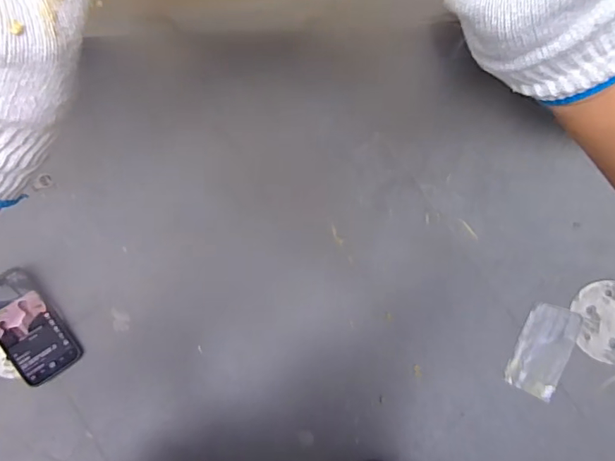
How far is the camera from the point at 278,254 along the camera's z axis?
724 mm

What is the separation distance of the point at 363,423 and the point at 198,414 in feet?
0.80

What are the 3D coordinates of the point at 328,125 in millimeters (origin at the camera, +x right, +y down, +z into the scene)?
(32, -161, 735)

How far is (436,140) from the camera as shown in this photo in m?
0.73

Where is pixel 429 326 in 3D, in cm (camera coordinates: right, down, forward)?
(18.5, 14.8, 70.3)

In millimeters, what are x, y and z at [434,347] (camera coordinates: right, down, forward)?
(192, 178, 696)

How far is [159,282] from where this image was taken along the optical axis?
710 millimetres

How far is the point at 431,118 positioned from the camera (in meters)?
0.73

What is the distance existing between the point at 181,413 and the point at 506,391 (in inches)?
18.98

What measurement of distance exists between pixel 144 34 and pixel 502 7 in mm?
637

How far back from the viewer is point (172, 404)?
2.204 ft

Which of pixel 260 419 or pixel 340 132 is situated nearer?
pixel 260 419

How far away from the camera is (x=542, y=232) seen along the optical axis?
726mm

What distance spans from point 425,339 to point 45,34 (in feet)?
2.07

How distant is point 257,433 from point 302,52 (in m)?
0.57

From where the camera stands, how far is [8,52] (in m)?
0.19

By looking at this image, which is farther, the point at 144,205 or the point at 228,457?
the point at 144,205

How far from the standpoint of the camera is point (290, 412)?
0.67 meters

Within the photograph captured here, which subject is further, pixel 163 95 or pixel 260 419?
pixel 163 95

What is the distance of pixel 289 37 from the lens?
0.72 m

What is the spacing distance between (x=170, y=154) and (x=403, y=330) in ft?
1.50
